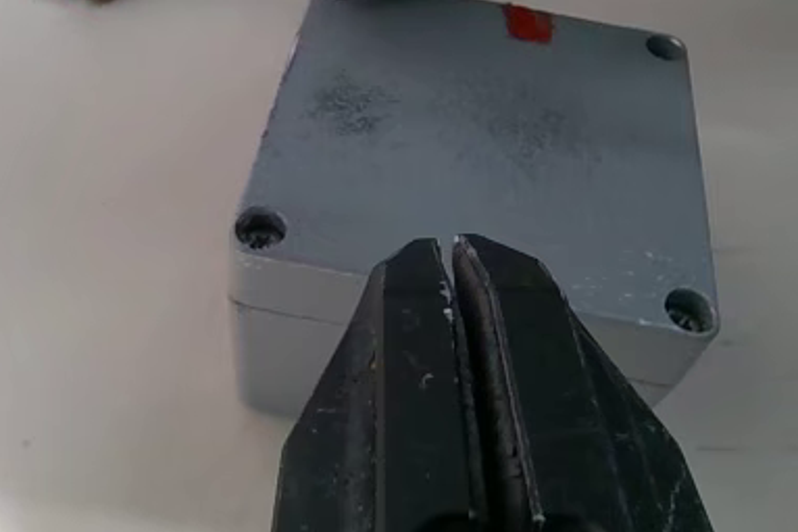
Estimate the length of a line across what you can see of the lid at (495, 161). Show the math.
Physical span ≈ 7.5 cm
Edge pixels: (258, 151), (698, 170)
Span in pixels = sqrt((698 - 258)^2 + (170 - 151)^2) = 440 px
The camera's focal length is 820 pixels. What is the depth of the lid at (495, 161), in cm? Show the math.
Depth = focal length * physical span / span in pixels = 820 * 7.5 / 440 = 14.0 cm
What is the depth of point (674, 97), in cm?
15.0
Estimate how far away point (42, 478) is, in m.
0.148
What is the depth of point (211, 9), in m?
0.237
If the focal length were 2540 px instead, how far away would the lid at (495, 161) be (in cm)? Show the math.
Depth = focal length * physical span / span in pixels = 2540 * 7.5 / 440 = 43.3 cm
